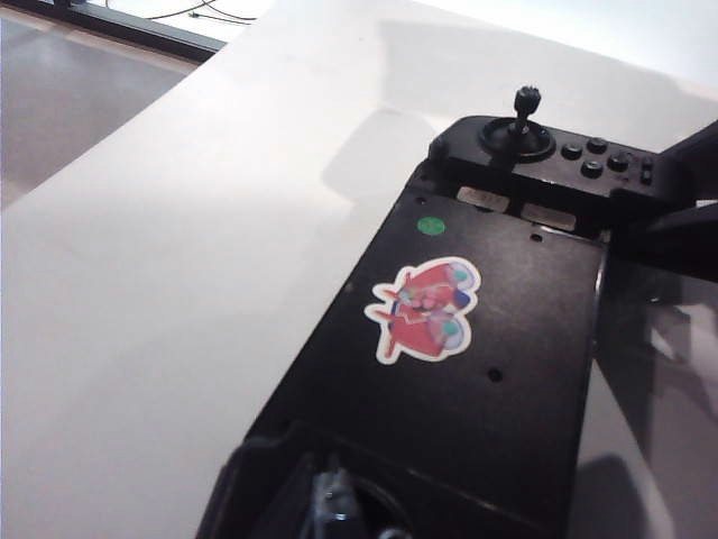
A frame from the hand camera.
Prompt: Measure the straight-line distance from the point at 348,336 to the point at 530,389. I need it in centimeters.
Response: ~5.4 cm

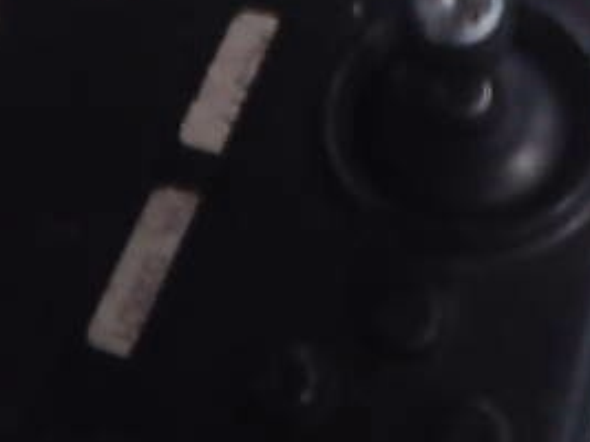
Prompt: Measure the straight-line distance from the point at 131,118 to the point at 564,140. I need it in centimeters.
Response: ~5.2 cm

